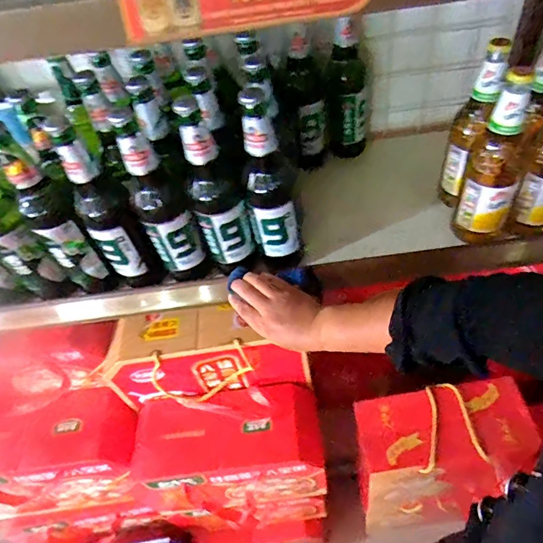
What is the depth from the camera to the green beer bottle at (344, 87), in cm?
70.6
